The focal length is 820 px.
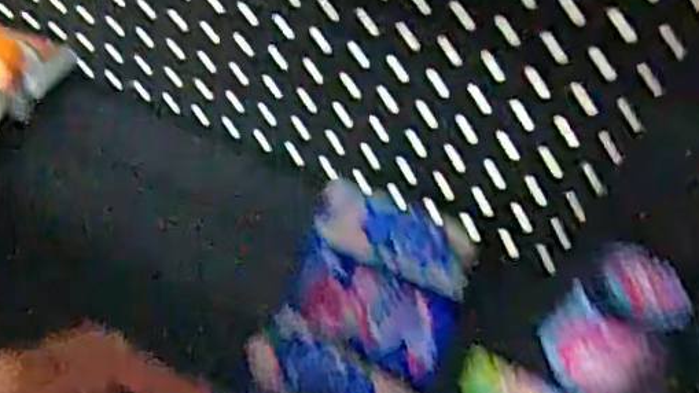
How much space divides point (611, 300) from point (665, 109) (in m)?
0.108

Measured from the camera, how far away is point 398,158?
56.8 cm

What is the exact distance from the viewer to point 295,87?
0.565m

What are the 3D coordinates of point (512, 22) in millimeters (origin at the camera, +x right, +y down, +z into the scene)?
(88, -98, 472)

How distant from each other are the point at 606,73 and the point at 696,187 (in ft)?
0.301

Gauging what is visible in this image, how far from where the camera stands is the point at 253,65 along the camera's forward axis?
0.563 meters

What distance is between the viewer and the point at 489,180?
1.812ft

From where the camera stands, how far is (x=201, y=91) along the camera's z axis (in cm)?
59.6

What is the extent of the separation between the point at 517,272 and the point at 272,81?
206 mm

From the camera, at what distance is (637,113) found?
48.7 centimetres

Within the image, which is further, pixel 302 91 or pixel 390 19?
pixel 302 91

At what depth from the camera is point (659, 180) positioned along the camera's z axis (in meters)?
0.516

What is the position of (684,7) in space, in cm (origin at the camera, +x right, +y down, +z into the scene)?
(16.0, -9.4, 43.3)

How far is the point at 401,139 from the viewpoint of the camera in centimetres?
55.9

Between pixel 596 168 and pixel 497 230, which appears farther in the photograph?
pixel 497 230

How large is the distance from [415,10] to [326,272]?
16.8 cm

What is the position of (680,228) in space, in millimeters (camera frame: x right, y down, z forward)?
(187, 16, 530)

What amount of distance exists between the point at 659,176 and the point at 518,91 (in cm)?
9.2

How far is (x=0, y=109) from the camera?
0.547 m

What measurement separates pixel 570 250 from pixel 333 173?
0.160 metres
